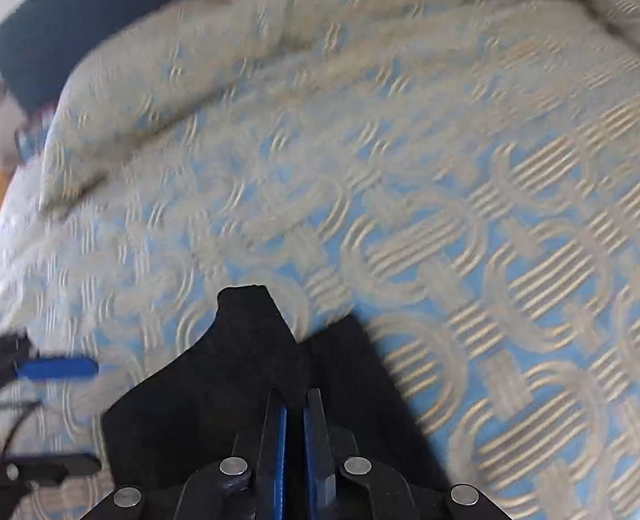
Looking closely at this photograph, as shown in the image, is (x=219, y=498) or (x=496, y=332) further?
(x=496, y=332)

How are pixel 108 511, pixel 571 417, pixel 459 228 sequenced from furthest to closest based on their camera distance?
pixel 459 228 → pixel 571 417 → pixel 108 511

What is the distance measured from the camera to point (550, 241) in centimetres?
17.3

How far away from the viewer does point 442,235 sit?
0.638 ft

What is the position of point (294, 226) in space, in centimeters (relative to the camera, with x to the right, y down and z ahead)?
(-1.6, -2.2, 22.2)

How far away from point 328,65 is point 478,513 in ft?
1.199

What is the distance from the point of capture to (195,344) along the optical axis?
20.3cm

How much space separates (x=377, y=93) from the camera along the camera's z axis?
27.8 centimetres

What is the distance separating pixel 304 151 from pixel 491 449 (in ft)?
0.764

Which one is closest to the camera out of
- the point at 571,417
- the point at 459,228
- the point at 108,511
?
the point at 108,511

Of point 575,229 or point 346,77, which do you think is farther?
point 346,77

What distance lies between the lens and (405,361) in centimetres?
16.3

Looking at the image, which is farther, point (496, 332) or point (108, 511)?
point (496, 332)

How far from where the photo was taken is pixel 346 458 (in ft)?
0.261

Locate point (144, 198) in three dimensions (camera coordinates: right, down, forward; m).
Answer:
(-0.156, -0.059, 0.280)

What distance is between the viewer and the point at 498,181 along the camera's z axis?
204 mm

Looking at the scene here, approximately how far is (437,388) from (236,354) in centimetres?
11.4

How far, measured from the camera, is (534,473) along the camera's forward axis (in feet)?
0.385

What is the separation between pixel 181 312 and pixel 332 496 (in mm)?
168

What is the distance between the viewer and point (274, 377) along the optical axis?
0.577ft

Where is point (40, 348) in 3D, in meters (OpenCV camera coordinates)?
(-0.242, 0.069, 0.219)

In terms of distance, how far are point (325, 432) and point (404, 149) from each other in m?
0.204

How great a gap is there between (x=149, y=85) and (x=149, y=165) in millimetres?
104
